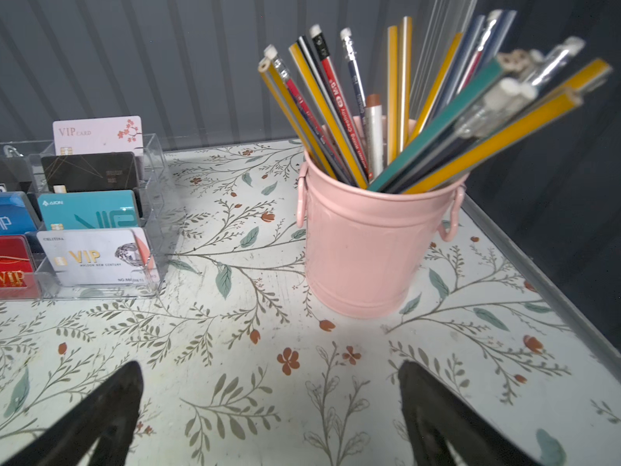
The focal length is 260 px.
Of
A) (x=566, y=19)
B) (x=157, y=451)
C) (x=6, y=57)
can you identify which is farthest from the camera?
(x=6, y=57)

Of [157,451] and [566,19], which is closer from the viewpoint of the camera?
[157,451]

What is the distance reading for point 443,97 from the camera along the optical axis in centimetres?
16.9

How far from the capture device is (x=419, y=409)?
0.092 m

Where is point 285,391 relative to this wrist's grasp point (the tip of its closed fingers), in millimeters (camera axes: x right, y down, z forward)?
(-3, 53, 86)

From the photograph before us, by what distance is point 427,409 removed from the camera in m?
0.088

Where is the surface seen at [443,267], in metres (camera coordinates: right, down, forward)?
(0.117, 0.028, 0.257)

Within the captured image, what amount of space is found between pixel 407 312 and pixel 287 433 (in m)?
0.123

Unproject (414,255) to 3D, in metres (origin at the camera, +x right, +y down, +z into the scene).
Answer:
(0.064, 0.013, 0.178)

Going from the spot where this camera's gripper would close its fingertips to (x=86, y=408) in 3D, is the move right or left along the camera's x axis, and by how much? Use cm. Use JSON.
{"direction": "left", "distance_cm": 4.4}

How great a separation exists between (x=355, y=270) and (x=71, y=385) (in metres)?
0.217

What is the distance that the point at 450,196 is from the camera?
151mm

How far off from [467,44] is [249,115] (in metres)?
0.338

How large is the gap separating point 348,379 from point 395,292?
0.217 feet

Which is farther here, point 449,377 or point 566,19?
point 566,19

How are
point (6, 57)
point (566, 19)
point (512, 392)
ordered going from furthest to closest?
1. point (6, 57)
2. point (566, 19)
3. point (512, 392)

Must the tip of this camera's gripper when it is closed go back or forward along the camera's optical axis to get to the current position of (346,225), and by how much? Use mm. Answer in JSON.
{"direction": "forward", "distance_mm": 65}

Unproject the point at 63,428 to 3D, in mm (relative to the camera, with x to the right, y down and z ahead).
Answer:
(-60, 45, 57)

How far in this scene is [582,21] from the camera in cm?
25.6

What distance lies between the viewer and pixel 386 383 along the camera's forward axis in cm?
18.9

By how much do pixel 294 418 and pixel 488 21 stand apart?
0.244 m

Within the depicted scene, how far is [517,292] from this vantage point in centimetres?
24.3

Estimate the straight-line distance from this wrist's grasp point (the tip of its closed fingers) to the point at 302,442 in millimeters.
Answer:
99

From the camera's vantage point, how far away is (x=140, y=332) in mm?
198

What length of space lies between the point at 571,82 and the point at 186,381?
0.793 ft

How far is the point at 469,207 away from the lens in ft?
1.019

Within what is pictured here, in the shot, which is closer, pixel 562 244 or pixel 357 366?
pixel 357 366
